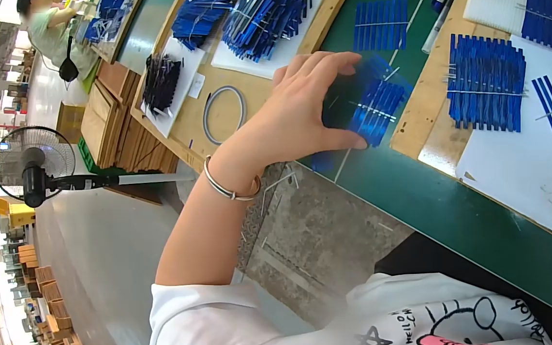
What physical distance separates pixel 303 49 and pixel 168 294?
1.021 feet

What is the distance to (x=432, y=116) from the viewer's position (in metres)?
0.243

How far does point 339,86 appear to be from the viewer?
1.077 ft

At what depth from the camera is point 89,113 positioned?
152.6 centimetres

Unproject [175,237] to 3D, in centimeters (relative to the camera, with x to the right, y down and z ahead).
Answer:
(-10.8, 6.6, 29.8)

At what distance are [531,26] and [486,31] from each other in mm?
47

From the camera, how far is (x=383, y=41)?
29.8 centimetres

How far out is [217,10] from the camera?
16.84 inches

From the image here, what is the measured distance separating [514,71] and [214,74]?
412 millimetres

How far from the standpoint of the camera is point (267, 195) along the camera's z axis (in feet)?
4.437

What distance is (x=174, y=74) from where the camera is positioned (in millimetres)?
487

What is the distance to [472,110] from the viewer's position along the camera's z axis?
0.216 meters

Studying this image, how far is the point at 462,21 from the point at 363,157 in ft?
0.598

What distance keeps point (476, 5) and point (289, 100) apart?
207 mm

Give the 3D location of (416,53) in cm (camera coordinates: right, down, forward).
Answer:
(14.2, -13.0, 27.4)

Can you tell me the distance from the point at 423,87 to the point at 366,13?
132 millimetres

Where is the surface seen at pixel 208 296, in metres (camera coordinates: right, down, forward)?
(-0.071, 0.119, 0.274)

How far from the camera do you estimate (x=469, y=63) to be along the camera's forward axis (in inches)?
8.54
